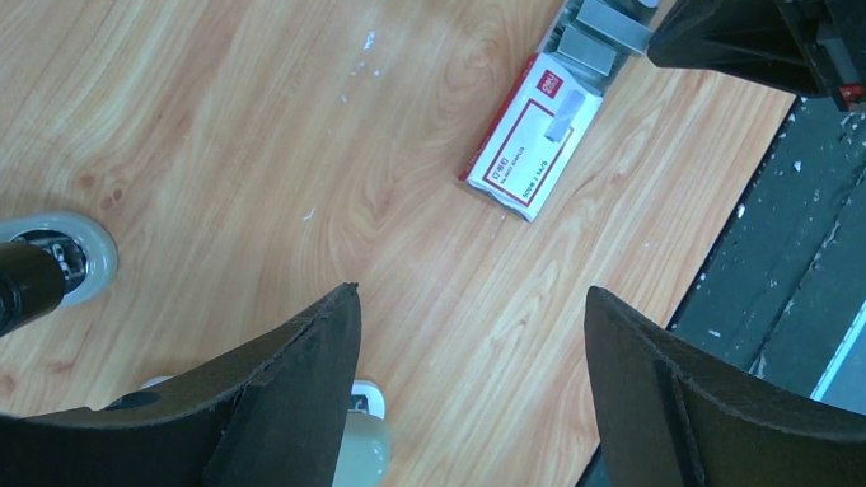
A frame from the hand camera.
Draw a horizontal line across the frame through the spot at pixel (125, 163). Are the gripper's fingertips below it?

yes

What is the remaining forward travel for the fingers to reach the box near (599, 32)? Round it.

15 cm

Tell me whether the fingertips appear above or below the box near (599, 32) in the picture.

below

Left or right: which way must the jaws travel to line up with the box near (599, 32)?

right

